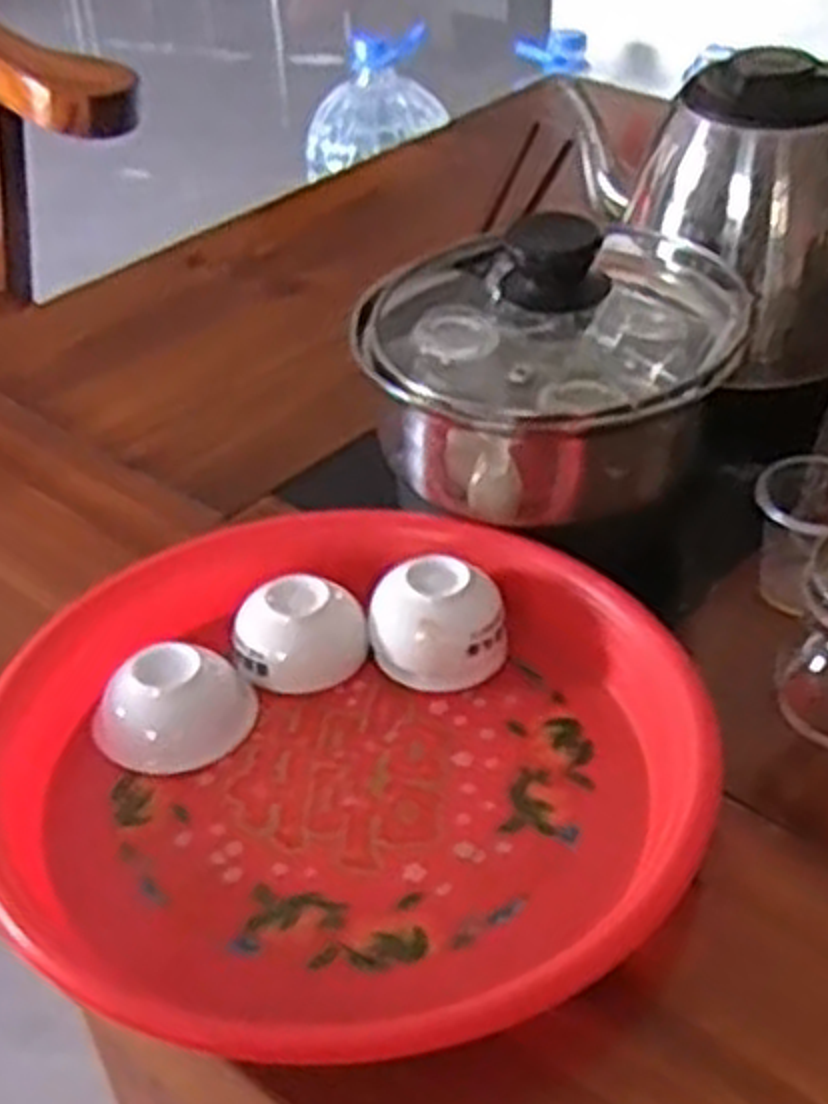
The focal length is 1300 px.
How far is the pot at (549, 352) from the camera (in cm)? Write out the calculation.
Edge pixels: (350, 335), (747, 335)
Physical span ≈ 17.0 cm
Span in pixels = 747 - 350 = 397 px
Depth = focal length * physical span / span in pixels = 1300 * 17.0 / 397 = 55.7 cm
